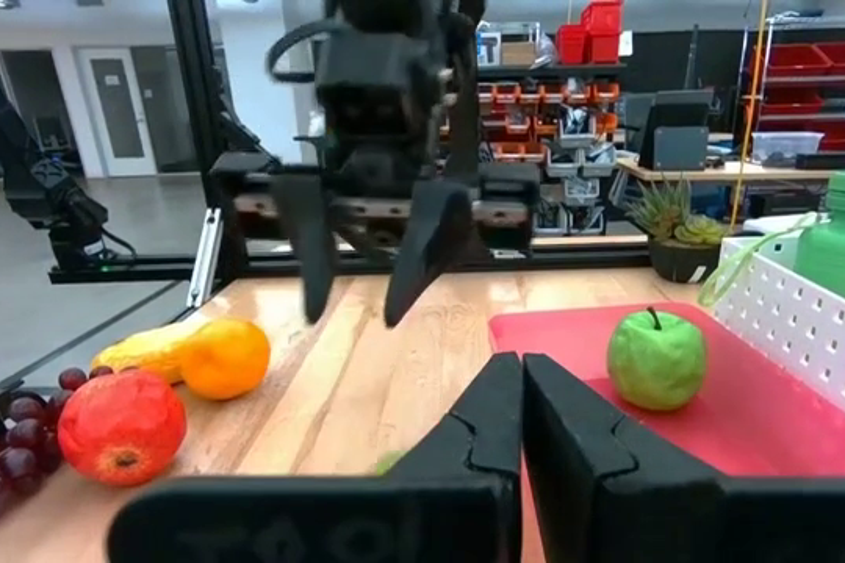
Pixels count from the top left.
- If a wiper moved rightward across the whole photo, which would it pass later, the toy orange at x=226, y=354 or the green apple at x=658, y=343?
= the green apple
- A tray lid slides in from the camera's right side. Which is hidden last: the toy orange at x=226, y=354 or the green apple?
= the toy orange
